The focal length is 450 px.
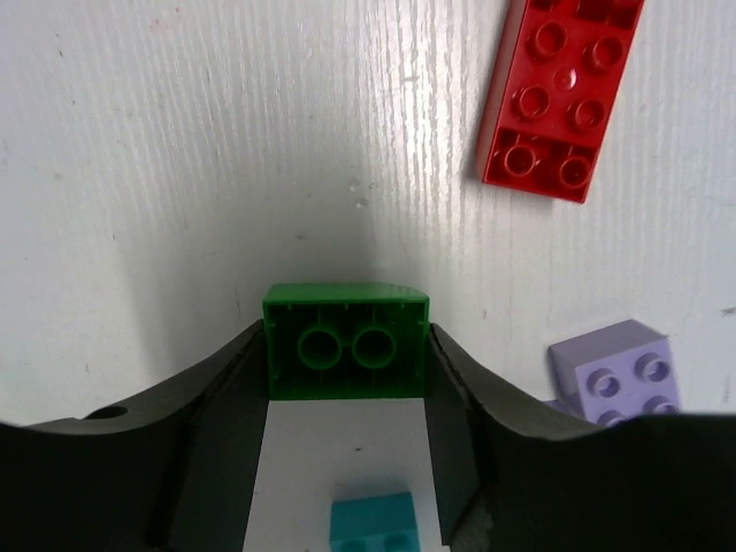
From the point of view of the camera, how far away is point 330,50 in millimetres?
137

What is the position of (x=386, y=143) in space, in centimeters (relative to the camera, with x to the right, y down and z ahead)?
(0.6, -4.5, 14.4)

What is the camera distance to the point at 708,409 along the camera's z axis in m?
0.169

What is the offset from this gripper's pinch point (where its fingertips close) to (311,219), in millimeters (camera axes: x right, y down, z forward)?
(-13, -38, 0)

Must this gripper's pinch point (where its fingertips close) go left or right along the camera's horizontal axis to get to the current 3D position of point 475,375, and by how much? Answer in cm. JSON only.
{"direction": "right", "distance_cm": 3.0}

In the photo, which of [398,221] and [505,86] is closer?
[505,86]

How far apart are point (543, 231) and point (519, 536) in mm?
109

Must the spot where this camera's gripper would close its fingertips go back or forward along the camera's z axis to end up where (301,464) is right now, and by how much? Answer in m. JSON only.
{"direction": "forward", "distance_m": 0.020}

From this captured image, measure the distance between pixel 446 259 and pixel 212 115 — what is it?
8.9 centimetres

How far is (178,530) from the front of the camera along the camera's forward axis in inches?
2.94

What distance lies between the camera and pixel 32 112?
0.139 meters

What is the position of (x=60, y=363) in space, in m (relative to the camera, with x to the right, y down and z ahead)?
(-0.109, 0.029, 0.158)

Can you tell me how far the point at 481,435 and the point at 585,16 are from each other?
11.6cm

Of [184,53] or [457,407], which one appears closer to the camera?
[457,407]

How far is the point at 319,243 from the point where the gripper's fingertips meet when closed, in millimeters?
31

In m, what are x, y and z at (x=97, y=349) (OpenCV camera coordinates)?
(-0.096, 0.023, 0.157)

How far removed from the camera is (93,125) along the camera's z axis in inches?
5.53

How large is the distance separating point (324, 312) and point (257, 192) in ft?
0.152

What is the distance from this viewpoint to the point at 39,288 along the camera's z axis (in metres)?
0.152

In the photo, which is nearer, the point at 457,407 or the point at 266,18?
the point at 457,407

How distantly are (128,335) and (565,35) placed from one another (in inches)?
6.48

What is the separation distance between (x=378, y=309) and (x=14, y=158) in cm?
12.6

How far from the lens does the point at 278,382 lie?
0.449 ft

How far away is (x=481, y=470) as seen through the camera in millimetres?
74

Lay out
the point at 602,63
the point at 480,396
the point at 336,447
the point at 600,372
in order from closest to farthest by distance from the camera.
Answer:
1. the point at 480,396
2. the point at 602,63
3. the point at 600,372
4. the point at 336,447

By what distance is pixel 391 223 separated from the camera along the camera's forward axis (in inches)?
5.90

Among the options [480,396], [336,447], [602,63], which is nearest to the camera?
[480,396]
